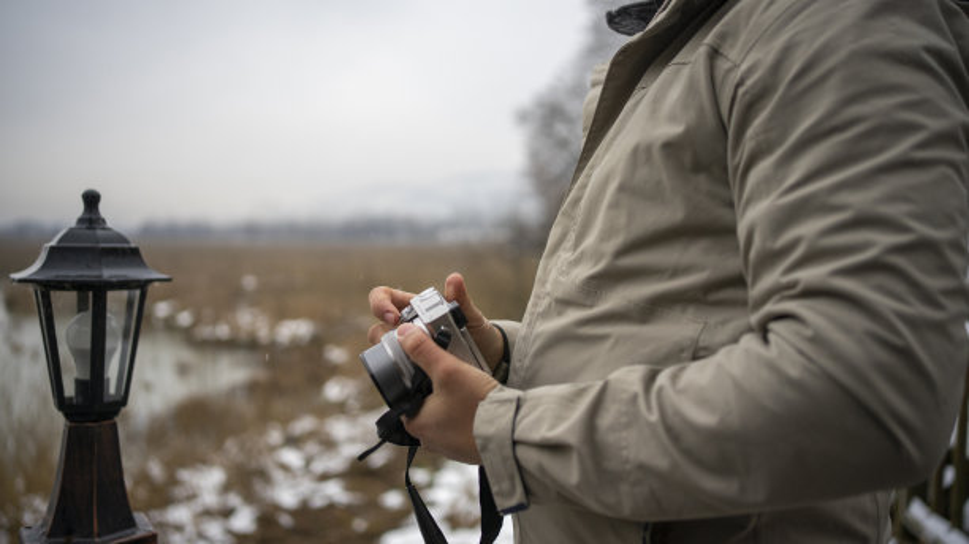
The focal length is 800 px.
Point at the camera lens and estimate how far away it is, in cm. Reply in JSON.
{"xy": [388, 369], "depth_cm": 62.5}
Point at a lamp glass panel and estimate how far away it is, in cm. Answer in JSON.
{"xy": [73, 342], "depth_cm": 116.9}
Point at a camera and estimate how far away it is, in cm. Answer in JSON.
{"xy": [406, 370], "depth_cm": 62.3}
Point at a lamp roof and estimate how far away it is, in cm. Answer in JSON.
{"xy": [89, 256], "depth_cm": 114.4}
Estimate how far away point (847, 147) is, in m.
0.472
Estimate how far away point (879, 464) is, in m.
0.472
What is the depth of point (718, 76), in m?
0.552
